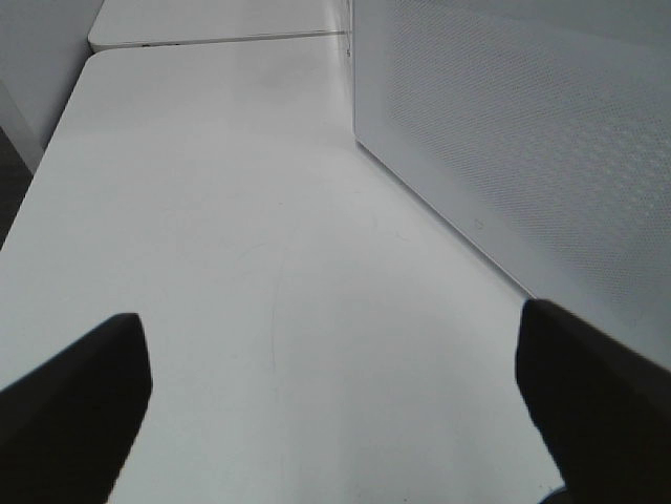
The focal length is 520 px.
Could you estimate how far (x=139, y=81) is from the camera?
2.155 feet

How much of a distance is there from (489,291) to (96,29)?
65.6 centimetres

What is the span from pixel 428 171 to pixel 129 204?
0.292 metres

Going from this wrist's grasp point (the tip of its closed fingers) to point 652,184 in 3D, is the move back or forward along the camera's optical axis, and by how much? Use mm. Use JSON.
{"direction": "forward", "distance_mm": 159}

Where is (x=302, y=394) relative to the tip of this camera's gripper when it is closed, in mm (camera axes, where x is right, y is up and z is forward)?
(-22, -88, 255)

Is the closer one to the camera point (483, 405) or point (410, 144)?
point (483, 405)

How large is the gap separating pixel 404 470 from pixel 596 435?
0.275m

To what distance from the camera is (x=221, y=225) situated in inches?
19.26

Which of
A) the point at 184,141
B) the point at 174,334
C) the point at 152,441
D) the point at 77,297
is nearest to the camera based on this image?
the point at 152,441

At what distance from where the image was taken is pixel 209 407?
37.3 cm

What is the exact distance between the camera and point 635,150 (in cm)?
28.0

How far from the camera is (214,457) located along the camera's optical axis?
35.1cm

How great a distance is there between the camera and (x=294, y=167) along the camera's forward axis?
1.761 ft

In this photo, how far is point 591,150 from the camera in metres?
0.304

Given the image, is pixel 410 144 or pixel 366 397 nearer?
pixel 366 397

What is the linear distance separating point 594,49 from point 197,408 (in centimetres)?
33.9

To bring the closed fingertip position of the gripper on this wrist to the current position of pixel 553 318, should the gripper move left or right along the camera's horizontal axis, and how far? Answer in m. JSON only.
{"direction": "right", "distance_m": 0.045}

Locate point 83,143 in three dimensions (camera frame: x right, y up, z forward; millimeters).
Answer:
(-279, 96, 582)

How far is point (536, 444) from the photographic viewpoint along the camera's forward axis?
34.5cm

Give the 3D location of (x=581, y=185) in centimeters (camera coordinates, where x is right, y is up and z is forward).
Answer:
(15.3, 2.7, 32.1)

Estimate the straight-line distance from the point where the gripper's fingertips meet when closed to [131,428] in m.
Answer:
0.046

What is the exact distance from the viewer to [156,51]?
0.702 meters

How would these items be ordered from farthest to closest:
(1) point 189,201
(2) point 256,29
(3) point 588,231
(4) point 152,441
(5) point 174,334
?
(2) point 256,29 → (1) point 189,201 → (5) point 174,334 → (4) point 152,441 → (3) point 588,231

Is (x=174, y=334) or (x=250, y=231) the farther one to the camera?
(x=250, y=231)

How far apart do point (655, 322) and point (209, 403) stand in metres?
0.299

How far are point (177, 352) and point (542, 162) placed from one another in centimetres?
30.0

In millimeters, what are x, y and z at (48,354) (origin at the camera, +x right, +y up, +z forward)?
(-222, -98, 408)
